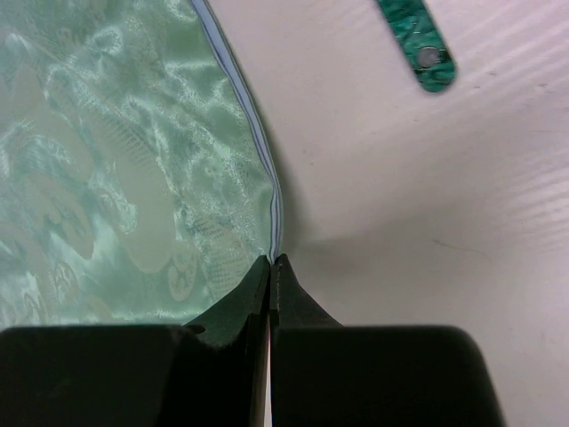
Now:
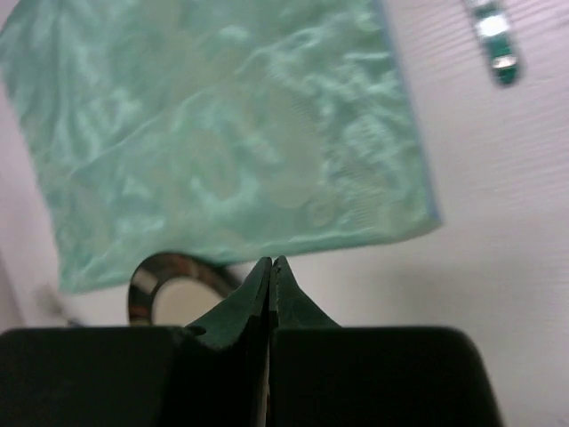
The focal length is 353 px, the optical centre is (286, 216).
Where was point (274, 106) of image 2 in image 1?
[103, 140]
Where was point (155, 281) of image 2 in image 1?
hidden
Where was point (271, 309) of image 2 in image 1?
on the gripper
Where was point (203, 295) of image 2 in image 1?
hidden
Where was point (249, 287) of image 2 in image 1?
on the gripper
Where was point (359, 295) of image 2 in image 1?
hidden
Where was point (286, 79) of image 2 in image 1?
[105, 104]
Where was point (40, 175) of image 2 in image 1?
out of view
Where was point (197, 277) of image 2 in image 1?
hidden
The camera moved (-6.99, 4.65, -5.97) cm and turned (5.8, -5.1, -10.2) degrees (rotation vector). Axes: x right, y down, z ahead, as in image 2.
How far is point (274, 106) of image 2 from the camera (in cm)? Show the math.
In image 1: (103, 140)
Lens distortion: small
Without the rotation = (103, 140) rotated by (-5.8, 5.1, 10.2) degrees = (156, 152)
Shift in x = 156 - 274 = -118 px
Pixels from centre = 156 - 286 = -130 px
Depth = (focal length * move right - pixels from centre * move ahead) / shift = (353 * (-6.99) - (-130) * (-5.97)) / (-118) = (-2467.47 - 776.1) / (-118) = -3243.57 / (-118) = 27.5 cm
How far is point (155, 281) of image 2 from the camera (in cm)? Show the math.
In image 1: hidden, so can't triangulate
Depth ~ 39.6 cm
